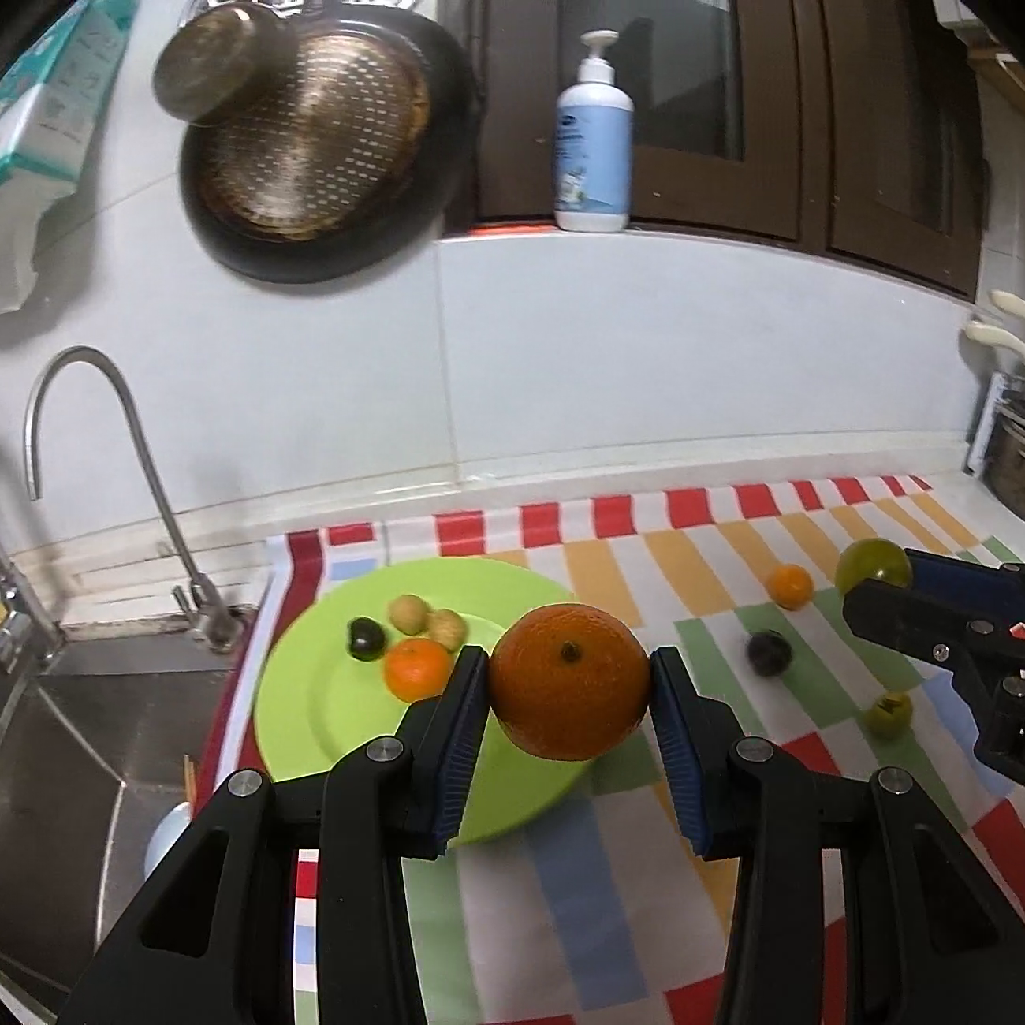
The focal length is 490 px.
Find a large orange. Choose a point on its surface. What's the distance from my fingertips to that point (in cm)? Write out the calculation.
Where the fingertips would meet: at (567, 661), depth ≈ 13.1 cm
Large orange: at (567, 667), depth ≈ 9.5 cm
Ahead = object depth - fingertip depth = 9.5 - 13.1 = -3.6 cm
Right of the fingertips ≈ 0.0 cm
Down from the fingertips ≈ -0.8 cm
Straight-line distance = sqrt(ahead^2 + right^2 + down^2) = sqrt((-3.6)^2 + 0.0^2 + (-0.8)^2) = 3.7 cm
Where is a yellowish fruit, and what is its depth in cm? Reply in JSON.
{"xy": [409, 613], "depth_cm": 30.1}
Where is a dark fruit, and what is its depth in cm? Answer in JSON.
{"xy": [366, 639], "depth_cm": 28.0}
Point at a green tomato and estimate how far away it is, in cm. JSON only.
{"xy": [874, 557], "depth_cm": 13.6}
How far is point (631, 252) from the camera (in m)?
0.329
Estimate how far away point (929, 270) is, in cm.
44.5
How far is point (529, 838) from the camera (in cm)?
20.0
